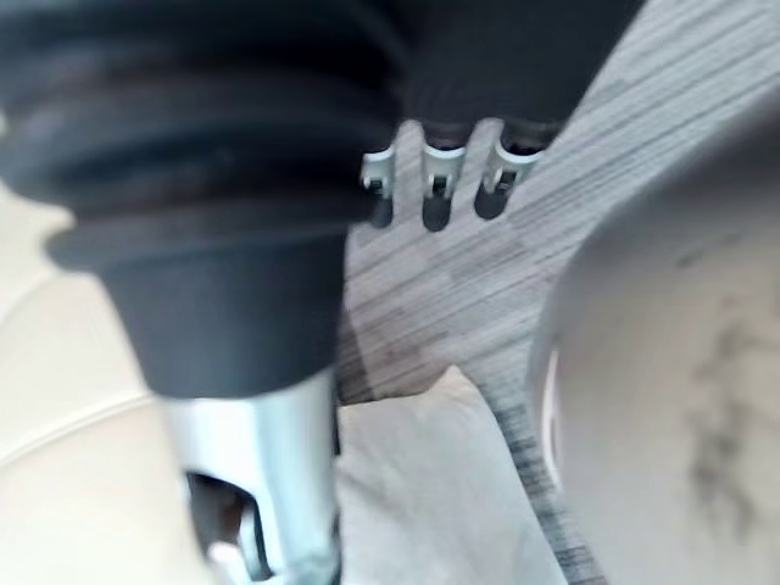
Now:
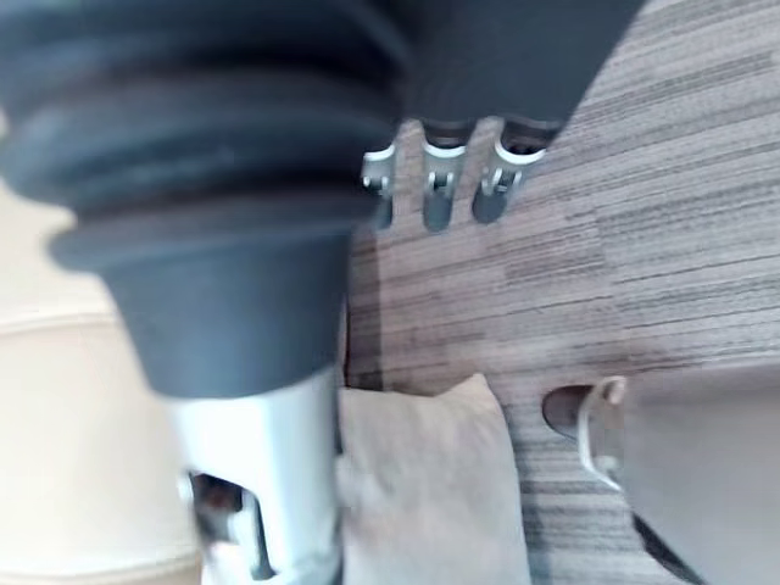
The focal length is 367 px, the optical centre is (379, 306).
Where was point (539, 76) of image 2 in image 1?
on the gripper
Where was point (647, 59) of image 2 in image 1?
hidden
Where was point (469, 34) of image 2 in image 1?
on the gripper
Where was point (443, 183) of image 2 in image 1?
on the gripper
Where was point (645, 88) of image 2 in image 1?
hidden
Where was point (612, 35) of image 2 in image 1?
on the gripper
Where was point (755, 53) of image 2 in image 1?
hidden
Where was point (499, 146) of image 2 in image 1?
on the gripper
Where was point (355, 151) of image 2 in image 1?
on the gripper
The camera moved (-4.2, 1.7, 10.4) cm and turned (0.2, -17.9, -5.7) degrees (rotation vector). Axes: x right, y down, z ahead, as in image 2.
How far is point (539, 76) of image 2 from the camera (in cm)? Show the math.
Same point in image 1: it moves with the camera, so can't triangulate
Depth ~ 7.4 cm
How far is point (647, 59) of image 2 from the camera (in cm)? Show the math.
Same point in image 1: hidden, so can't triangulate
Depth ~ 52.1 cm
